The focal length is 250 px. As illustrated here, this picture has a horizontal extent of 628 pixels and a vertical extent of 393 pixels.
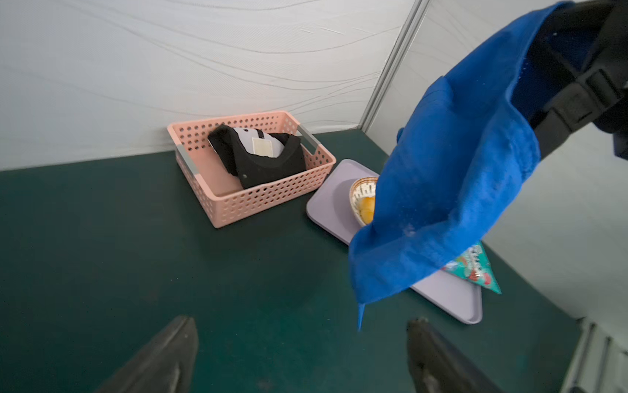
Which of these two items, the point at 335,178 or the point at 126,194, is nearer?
the point at 126,194

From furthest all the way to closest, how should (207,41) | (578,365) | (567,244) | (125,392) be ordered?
1. (567,244)
2. (578,365)
3. (207,41)
4. (125,392)

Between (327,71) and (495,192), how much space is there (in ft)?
2.030

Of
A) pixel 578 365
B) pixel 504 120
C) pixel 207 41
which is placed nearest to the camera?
pixel 504 120

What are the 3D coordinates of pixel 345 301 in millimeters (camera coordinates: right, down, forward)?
(51, 165, 423)

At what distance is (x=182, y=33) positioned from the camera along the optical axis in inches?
16.50

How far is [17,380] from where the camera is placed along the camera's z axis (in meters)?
0.241

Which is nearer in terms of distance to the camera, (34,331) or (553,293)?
(34,331)

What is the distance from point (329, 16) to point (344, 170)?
13.45 inches

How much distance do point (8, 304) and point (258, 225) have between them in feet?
1.082

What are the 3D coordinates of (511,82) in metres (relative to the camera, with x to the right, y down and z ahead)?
(0.110, -0.060, 0.145)

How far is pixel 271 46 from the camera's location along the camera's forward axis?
53.4 cm

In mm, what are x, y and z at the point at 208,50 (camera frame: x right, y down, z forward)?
(-204, -264, 462)

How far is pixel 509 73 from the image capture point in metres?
0.149

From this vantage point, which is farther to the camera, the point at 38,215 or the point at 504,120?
the point at 38,215

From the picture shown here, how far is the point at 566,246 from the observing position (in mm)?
582

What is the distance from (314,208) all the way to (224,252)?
0.674ft

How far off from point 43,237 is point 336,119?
2.413 ft

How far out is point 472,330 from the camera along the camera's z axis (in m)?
0.466

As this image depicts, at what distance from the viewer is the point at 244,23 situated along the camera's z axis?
1.540ft

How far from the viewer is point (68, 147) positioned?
41.8 cm

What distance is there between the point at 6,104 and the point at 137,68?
0.184 m

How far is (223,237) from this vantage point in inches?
16.82
